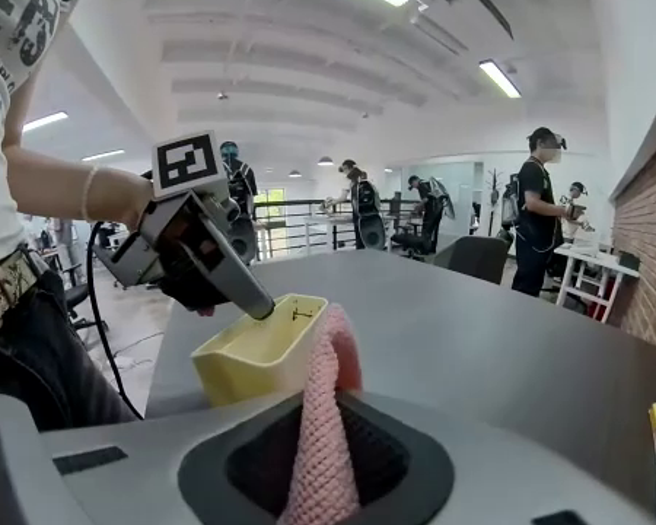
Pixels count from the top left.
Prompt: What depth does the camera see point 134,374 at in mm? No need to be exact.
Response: 1105 millimetres

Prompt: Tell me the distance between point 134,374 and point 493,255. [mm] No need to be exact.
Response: 2417 millimetres

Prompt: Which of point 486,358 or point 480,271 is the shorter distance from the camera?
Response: Point 486,358

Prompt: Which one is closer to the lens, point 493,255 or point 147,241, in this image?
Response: Point 147,241

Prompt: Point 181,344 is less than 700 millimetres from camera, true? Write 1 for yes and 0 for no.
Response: 1

